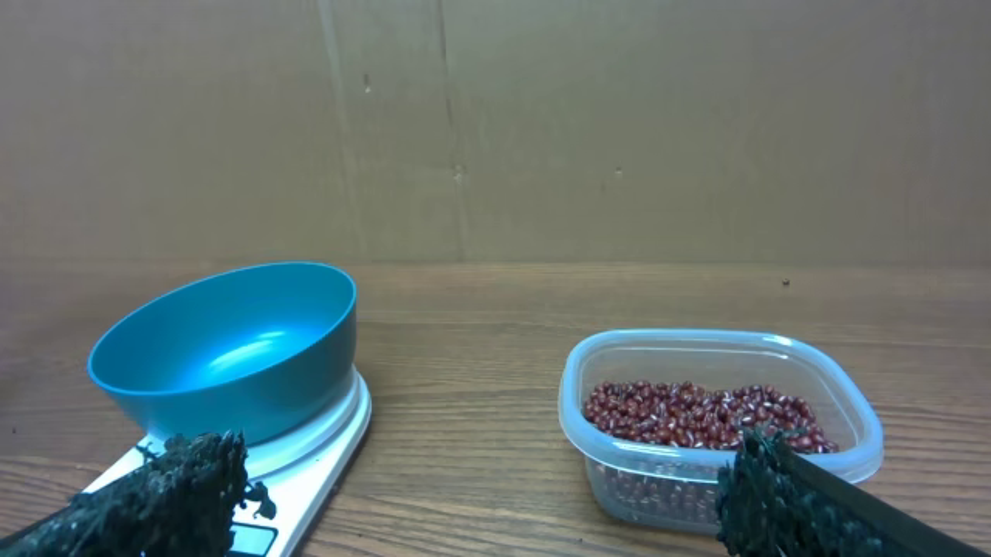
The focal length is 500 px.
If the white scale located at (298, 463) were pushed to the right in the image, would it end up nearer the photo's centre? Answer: Yes.
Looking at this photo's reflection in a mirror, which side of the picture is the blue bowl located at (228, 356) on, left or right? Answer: Right.
